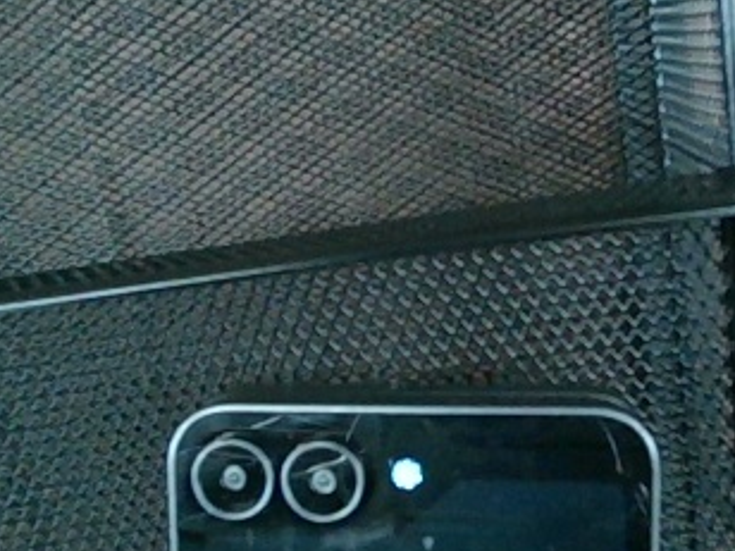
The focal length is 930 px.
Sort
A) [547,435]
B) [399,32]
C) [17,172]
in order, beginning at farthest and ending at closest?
[17,172], [399,32], [547,435]

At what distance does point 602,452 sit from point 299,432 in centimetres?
4.6

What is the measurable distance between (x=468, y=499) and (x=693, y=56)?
0.093 metres

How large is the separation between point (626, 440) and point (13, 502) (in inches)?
9.64

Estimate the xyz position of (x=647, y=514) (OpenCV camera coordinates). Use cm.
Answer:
(4.1, 3.5, 13.2)

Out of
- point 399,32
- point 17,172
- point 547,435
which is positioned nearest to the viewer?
point 547,435

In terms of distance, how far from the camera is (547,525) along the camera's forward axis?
13.5 cm

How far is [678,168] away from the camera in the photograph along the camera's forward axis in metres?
0.196

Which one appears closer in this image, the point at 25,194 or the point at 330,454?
the point at 330,454

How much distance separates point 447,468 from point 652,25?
0.391 feet

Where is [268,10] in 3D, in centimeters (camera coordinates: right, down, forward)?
(-2.8, -7.7, 27.4)

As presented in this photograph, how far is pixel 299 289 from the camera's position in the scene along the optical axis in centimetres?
29.1

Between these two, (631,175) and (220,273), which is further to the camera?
(631,175)

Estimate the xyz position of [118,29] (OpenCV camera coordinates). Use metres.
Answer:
(-0.072, -0.072, 0.280)

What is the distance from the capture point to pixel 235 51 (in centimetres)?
27.8

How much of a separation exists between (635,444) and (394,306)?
16.1 centimetres

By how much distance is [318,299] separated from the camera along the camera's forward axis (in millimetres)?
291

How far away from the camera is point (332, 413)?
140mm

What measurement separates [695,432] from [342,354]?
13.2cm

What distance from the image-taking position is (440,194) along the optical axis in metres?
0.284

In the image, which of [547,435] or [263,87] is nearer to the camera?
[547,435]

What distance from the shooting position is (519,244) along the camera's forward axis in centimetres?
13.5

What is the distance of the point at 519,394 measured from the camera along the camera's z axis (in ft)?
0.454
